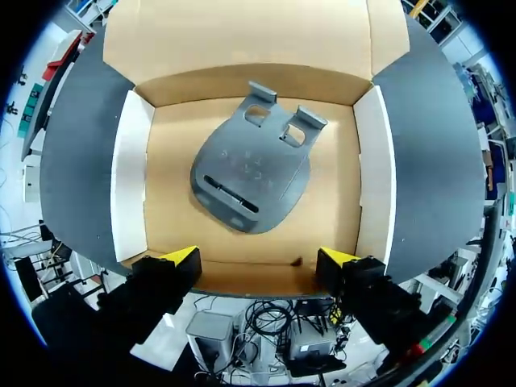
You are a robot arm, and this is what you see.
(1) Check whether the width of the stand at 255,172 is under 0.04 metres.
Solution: No
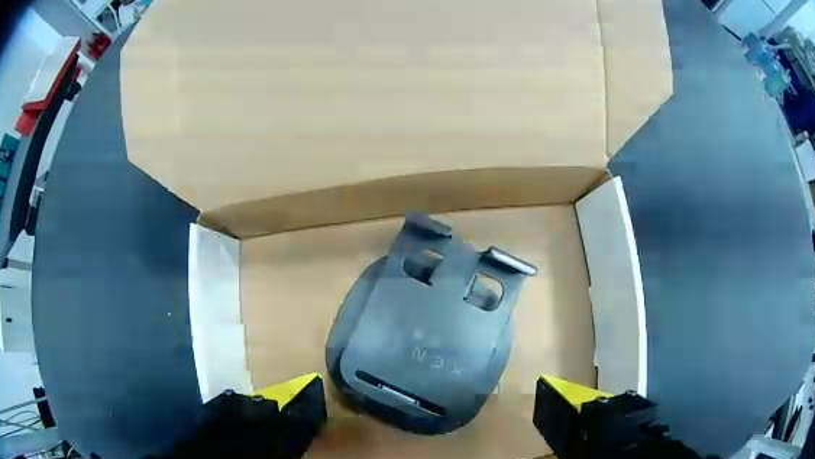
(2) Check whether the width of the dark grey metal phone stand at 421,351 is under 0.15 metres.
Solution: Yes
